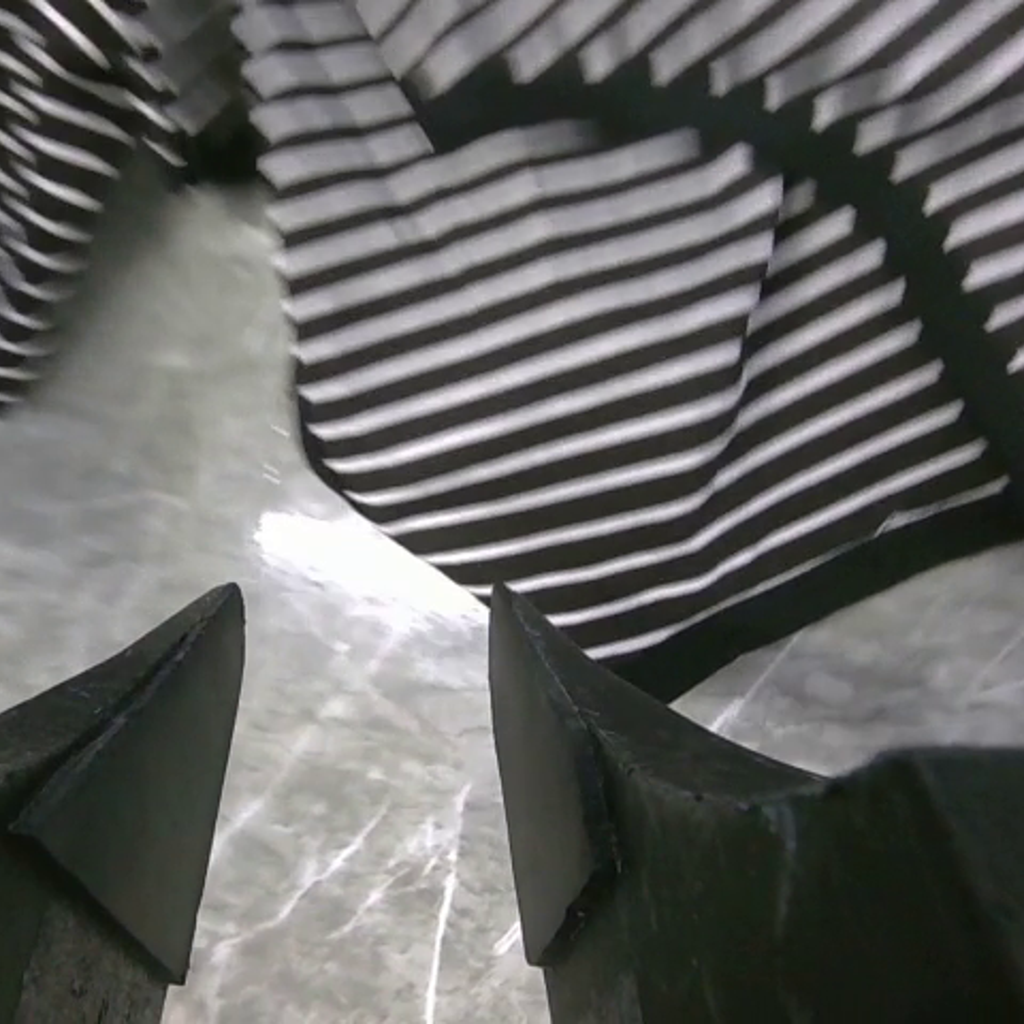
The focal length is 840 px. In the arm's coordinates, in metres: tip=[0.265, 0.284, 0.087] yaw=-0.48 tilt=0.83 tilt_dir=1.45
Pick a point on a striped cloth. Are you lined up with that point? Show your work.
Striped cloth: pixel (670, 293)
Where the gripper would land, going straight down: (466, 556)
Gap right in the image ≈ 0.047 m
Gap up in the image ≈ 0.062 m
Image right, in the arm's axes = (cos(yaw), sin(yaw)) = (cos(-0.48), sin(-0.48)) = (0.887, -0.462)
Image up, in the arm's axes = (-sin(yaw), cos(yaw)) = (0.462, 0.887)
Move = gap right × image right + gap up × image up = 0.047 × (0.887, -0.462) + 0.062 × (0.462, 0.887) = (0.070, 0.033) m
Goal = tip + move = (0.265, 0.284) + (0.070, 0.033) = (0.335, 0.317) m
Length of the move = √(0.070² + 0.033²) = 0.077 m
Lined up (within 0.02 m)? 0.077 ≥ 0.02, so no
